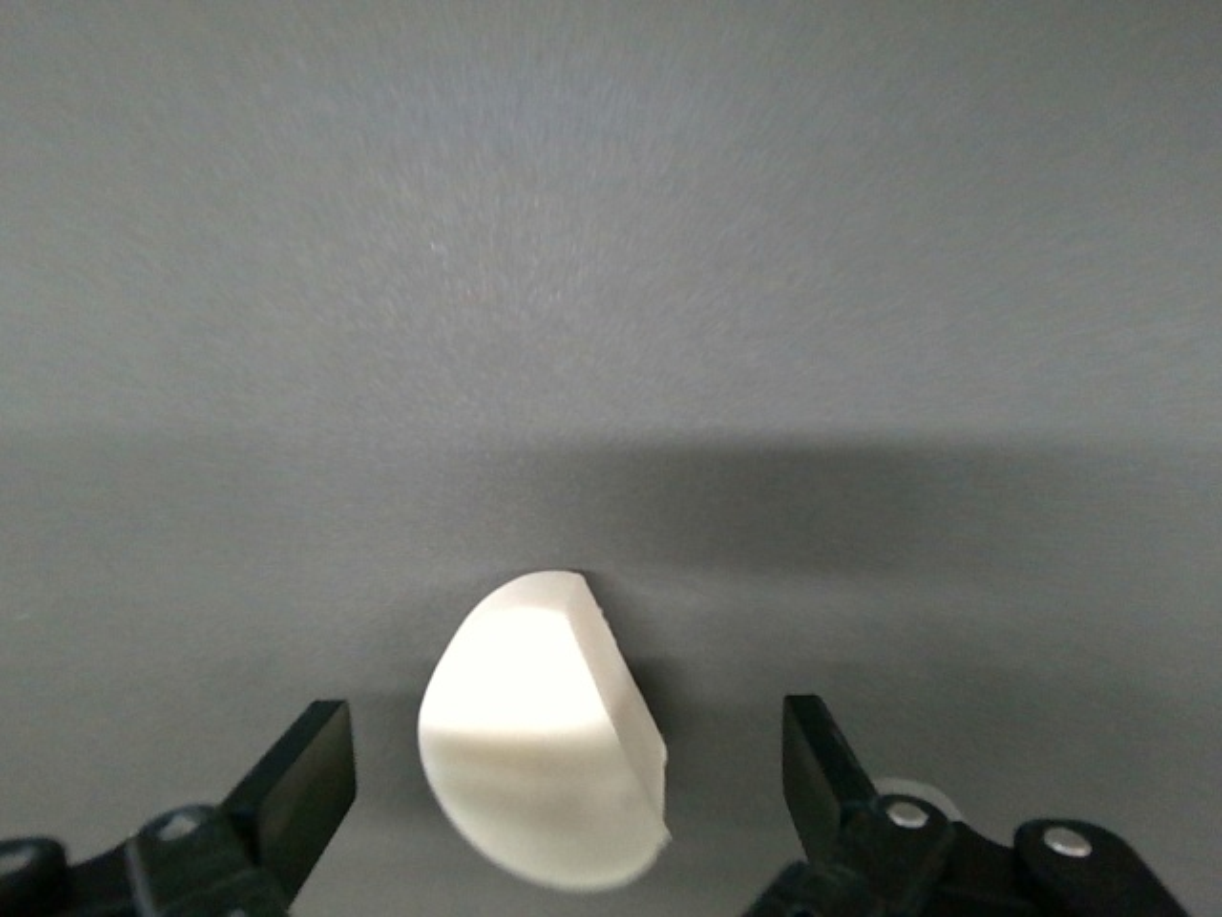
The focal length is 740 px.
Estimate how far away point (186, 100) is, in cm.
16.4
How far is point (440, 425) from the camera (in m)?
0.17
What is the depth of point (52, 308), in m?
0.17
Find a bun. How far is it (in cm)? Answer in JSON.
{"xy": [541, 755], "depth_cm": 14.3}
